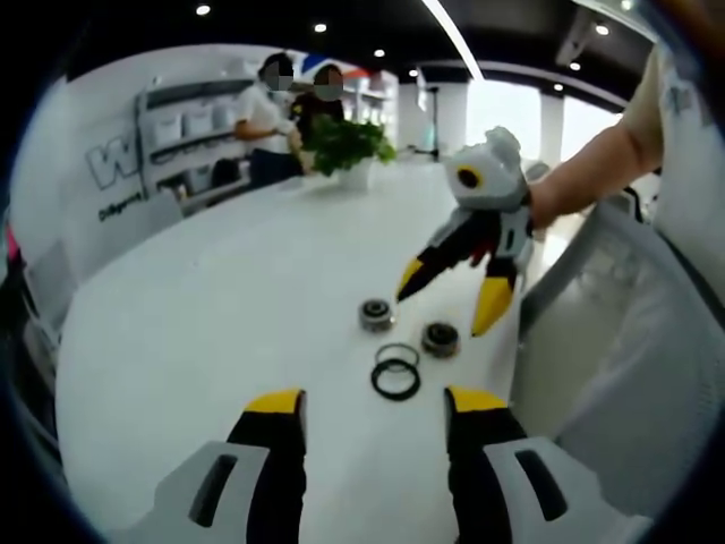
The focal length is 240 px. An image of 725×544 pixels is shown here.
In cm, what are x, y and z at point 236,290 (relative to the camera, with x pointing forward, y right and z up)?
(35.6, -22.2, -2.0)

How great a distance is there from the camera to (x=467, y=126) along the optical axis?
3980 mm

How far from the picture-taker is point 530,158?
3640mm

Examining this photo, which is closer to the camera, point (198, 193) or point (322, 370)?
point (322, 370)

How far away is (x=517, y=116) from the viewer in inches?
132.22

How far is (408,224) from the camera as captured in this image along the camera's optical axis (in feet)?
1.825

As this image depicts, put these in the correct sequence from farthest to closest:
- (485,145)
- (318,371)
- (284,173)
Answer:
(284,173)
(318,371)
(485,145)

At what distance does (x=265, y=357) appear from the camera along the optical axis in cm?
24.4

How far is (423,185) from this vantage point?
0.950m

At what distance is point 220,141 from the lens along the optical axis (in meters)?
1.939

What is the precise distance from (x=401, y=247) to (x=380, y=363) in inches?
10.58

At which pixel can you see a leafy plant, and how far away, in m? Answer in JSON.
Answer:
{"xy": [346, 142], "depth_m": 0.754}

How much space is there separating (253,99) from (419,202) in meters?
1.212

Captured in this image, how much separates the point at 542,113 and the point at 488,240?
5.476 meters

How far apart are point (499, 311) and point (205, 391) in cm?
29.9

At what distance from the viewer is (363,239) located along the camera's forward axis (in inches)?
19.49

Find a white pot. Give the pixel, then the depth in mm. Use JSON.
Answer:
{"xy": [355, 175], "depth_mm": 853}

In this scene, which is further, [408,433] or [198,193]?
[198,193]

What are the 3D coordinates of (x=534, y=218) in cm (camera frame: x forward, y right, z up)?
(22.0, 18.6, 6.8)
